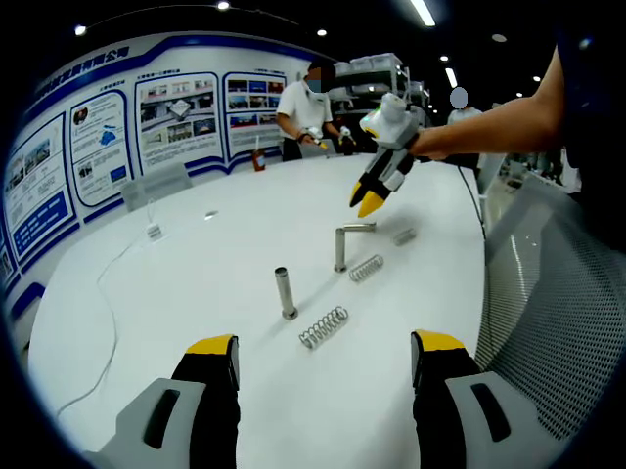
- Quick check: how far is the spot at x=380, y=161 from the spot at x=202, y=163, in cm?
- 222.8 cm
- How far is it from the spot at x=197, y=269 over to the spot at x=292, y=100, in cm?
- 139.4 cm
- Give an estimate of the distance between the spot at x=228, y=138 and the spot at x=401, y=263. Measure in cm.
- 243.7 cm
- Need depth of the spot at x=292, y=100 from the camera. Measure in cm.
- 121.5 cm
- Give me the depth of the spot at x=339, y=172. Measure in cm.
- 88.7 cm
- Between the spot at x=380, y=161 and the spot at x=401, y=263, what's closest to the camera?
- the spot at x=401, y=263
